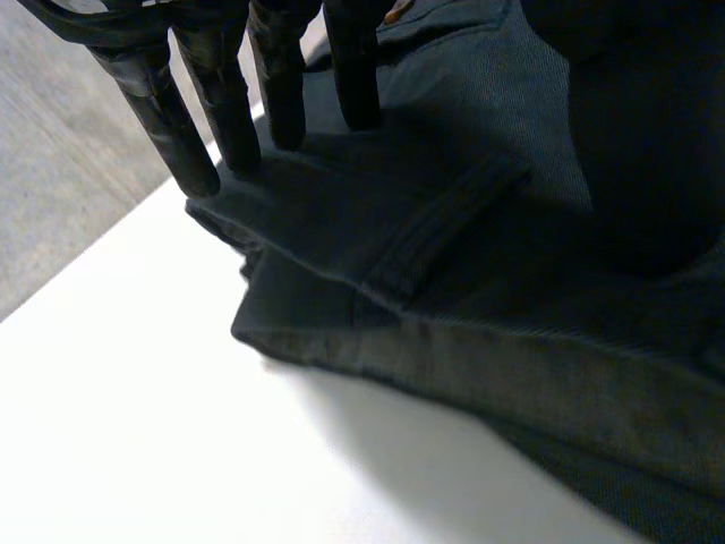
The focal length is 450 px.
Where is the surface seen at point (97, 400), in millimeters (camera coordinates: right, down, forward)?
(-143, 67, 237)

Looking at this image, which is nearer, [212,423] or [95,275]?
[212,423]

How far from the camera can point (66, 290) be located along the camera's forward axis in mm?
455

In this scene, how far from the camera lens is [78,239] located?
0.554 m

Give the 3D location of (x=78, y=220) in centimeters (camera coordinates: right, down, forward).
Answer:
(-35.5, -6.9, 55.0)

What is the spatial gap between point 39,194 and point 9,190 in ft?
0.089

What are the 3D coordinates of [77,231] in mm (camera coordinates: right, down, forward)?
(-357, -55, 551)

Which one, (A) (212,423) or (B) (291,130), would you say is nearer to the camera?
(B) (291,130)

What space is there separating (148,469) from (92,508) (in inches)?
1.13

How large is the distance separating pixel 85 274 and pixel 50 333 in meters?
0.101

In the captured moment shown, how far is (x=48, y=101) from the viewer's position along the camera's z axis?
507mm

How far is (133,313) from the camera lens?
0.300 meters

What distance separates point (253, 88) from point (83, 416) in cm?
52.7

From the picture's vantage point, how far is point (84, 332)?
0.326 m

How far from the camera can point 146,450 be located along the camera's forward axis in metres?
0.185

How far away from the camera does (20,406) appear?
0.951ft

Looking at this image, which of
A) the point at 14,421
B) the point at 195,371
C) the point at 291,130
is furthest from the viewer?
the point at 14,421

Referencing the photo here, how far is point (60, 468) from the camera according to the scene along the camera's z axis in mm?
209

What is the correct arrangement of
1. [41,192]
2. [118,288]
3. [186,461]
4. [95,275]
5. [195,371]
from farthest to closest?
[41,192]
[95,275]
[118,288]
[195,371]
[186,461]

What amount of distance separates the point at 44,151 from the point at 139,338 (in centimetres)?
39.2

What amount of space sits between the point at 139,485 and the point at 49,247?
1.591ft

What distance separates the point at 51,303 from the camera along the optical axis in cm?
44.8

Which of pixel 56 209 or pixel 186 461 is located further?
pixel 56 209
